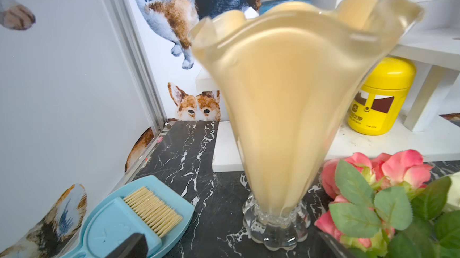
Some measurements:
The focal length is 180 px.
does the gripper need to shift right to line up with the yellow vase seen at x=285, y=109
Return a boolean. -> True
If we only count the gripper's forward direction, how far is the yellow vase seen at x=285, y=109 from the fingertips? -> Close to 43 mm.
